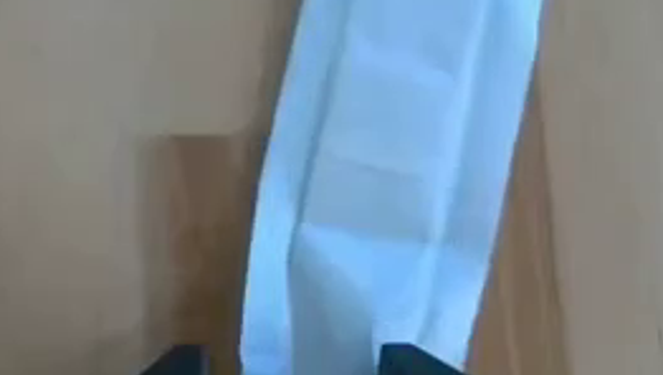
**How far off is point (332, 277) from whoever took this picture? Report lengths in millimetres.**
120 millimetres

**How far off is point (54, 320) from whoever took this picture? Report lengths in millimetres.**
112 millimetres

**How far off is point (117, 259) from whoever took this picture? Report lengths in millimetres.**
115 millimetres

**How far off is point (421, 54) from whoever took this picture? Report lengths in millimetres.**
126 millimetres

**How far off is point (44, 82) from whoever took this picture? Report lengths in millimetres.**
115 millimetres

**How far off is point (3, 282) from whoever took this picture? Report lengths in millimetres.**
110 millimetres

